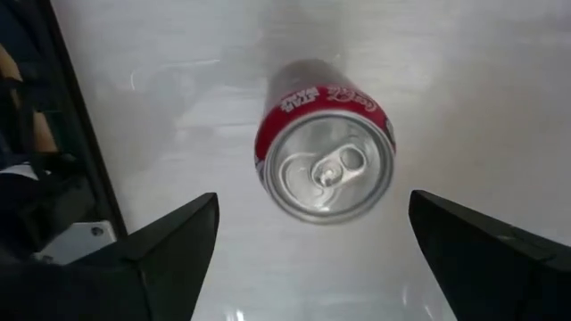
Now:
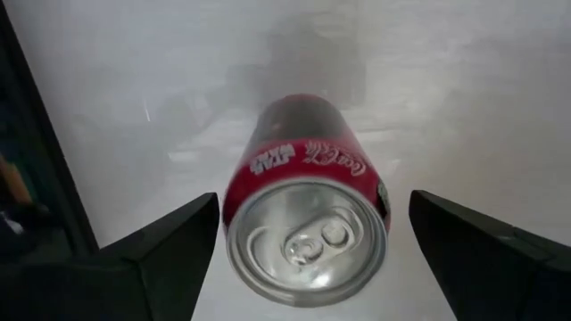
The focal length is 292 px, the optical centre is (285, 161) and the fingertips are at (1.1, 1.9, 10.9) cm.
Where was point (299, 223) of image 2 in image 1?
[323, 150]
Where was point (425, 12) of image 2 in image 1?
out of view
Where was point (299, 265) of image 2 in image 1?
[322, 187]
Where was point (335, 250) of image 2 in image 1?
[352, 172]
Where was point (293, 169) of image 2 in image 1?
[319, 105]
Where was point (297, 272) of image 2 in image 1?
[320, 194]
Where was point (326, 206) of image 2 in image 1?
[344, 136]
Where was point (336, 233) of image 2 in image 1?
[353, 158]
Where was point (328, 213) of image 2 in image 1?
[345, 143]
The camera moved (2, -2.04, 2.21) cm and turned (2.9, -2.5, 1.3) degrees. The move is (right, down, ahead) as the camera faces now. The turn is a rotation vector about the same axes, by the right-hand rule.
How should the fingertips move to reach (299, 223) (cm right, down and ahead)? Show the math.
Match in image 1: (323, 150)
Lens distortion: small
With the camera's turn undone = (323, 150) rotated by (-2.9, 2.5, -1.3) degrees = (336, 164)
Parallax in y = 164 - 223 = -59 px
Pixels from centre = 164 - 161 = 3 px
Depth = (focal length × move down - pixels from centre × move ahead) / parallax = (292 × (-2.04) - 3 × 2.21) / (-59) = (-595.68 - 6.63) / (-59) = -602.31 / (-59) = 10.2 cm
Right of the camera = (x - centre x) × depth / focal length = (299 - 285) × 10.2 / 292 = 0.5 cm
Down from the camera = (y - centre y) × depth / focal length = (223 - 161) × 10.2 / 292 = 2.2 cm
From the fingertips = (right, down, depth) - fingertips = (0.5, 2.2, 10.2) - (1.1, 1.9, 10.9) = (-0.6, 0.3, -0.7) cm
Would closing now pinch that exact spot? yes
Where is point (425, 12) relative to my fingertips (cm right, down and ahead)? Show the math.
Match in image 1: out of view, so can't triangulate
Estimated depth ≈ 18.6 cm
Right of the camera = (x - centre x) × depth / focal length = (425 - 285) × 18.6 / 292 = 8.9 cm
Down from the camera = (y - centre y) × depth / focal length = (12 - 161) × 18.6 / 292 = -9.5 cm
From the fingertips = (right, down, depth) - fingertips = (8.9, -9.5, 18.6) - (1.1, 1.9, 10.9) = (7.8, -11.4, 7.7) cm
Would closing now pinch that exact spot? no
